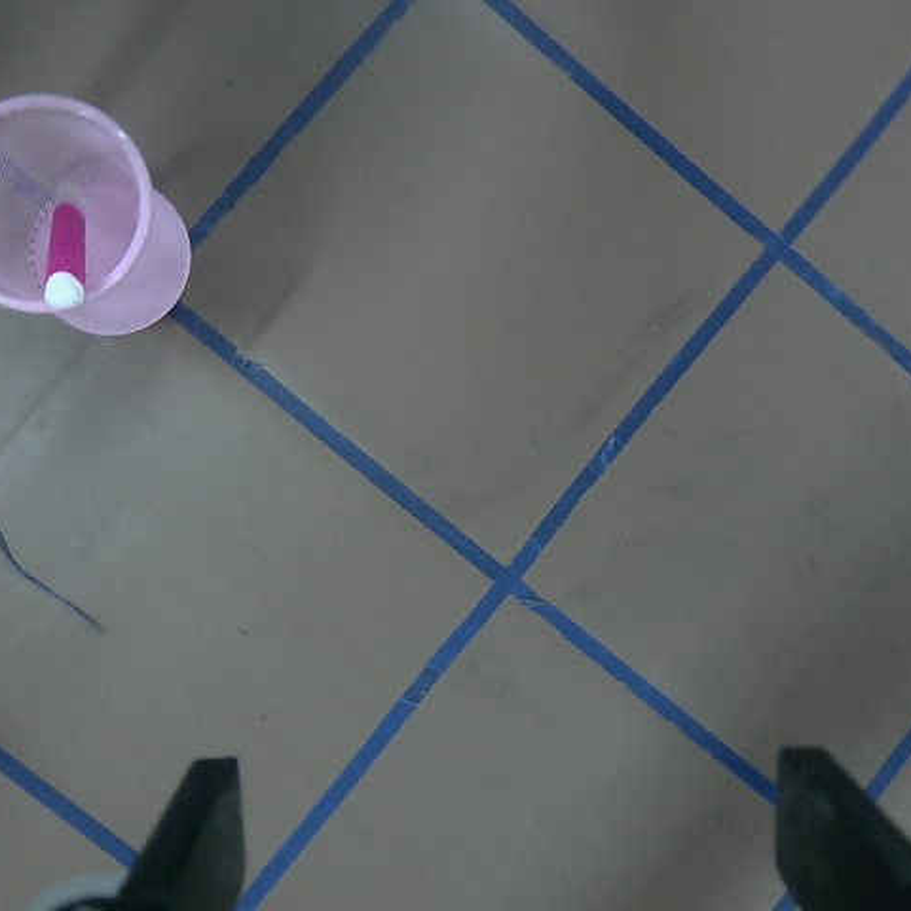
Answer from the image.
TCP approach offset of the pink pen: 8.9 in
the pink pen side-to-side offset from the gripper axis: 6.7 in to the left
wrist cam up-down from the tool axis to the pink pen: 4.6 in up
